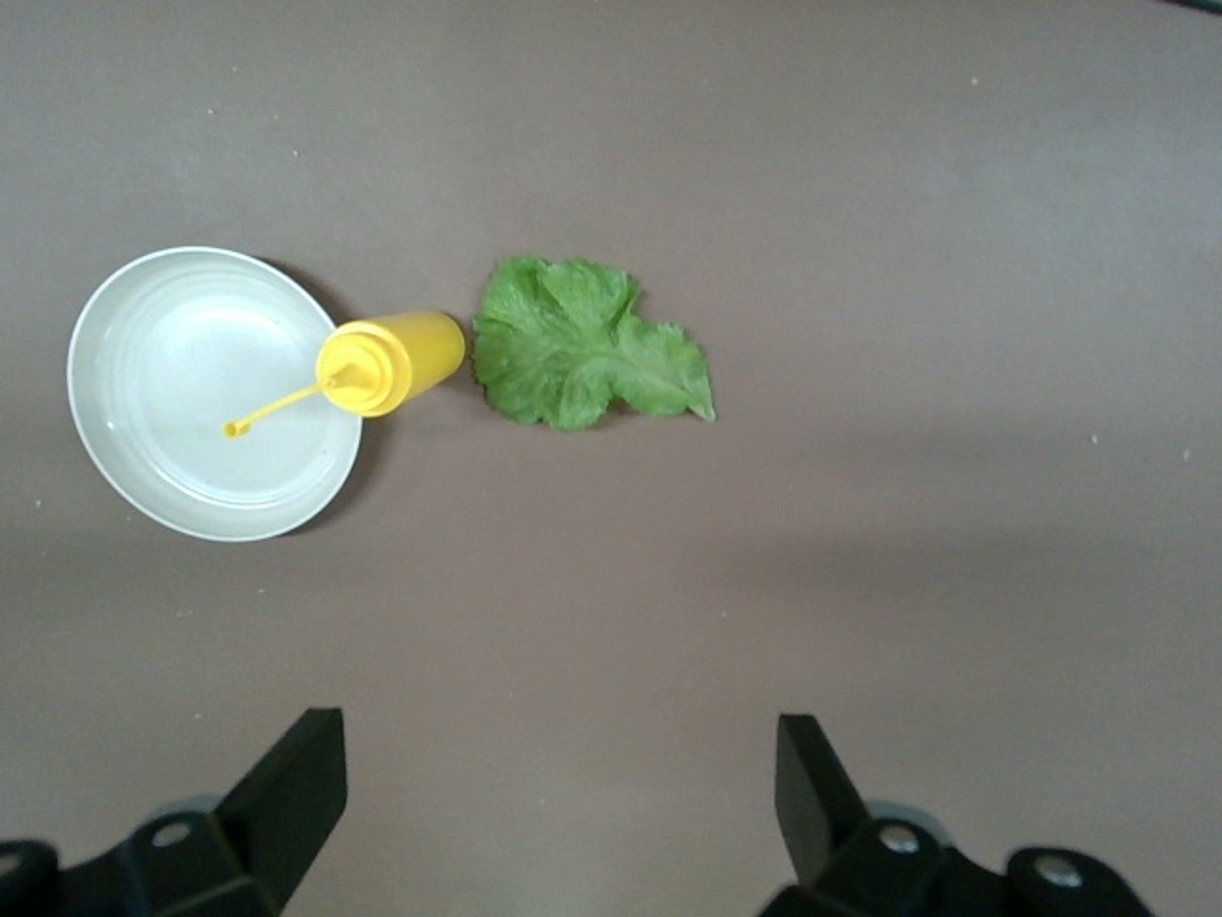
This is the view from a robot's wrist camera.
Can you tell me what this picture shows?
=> A white round dish, a yellow squeeze bottle and a green lettuce-like leaf sit on a plain brownish-grey surface, with two black gripper fingers at the bottom edge.
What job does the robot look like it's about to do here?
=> It seems to be getting ready to pick up or move one of the items on the table, though nothing is gripped yet.
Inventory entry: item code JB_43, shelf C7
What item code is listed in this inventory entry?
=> JB_43
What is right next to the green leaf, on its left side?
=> A yellow squeeze bottle
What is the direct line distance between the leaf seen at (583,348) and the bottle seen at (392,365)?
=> around 160 mm
